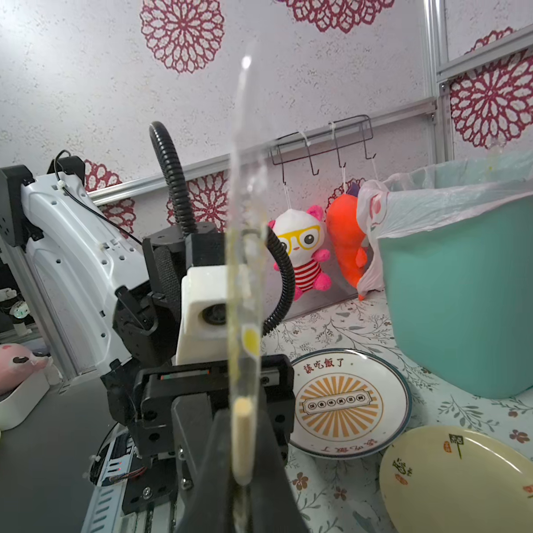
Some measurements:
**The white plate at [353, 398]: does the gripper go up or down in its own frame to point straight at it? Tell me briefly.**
Shift down.

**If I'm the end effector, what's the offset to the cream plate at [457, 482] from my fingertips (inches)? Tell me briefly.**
It needs 8.7 inches right, 9.5 inches down and 4.7 inches forward.

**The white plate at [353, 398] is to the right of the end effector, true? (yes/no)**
yes

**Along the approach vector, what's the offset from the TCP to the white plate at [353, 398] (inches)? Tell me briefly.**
9.7 inches more.

